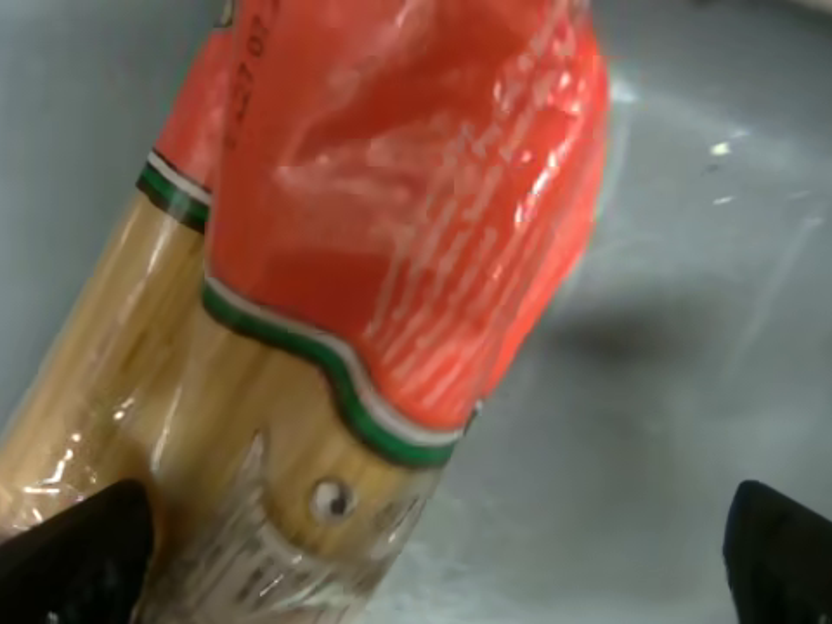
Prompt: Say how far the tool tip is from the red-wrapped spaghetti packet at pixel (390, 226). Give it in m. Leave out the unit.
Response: 0.049

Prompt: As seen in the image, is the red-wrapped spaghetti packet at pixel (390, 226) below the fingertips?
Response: no

